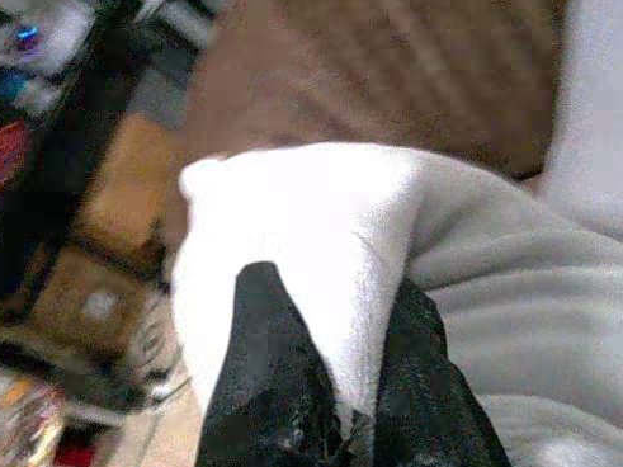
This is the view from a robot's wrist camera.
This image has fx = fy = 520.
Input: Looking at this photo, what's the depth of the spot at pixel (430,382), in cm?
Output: Roughly 6 centimetres.
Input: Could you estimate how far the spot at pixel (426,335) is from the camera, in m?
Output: Roughly 0.07 metres.
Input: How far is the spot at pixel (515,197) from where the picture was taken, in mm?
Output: Roughly 126 millimetres.
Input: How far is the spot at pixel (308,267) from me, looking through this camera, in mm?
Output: Roughly 76 millimetres.
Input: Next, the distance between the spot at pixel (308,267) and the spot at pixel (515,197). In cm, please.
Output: Roughly 7 centimetres.
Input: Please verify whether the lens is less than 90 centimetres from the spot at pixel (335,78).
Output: Yes.
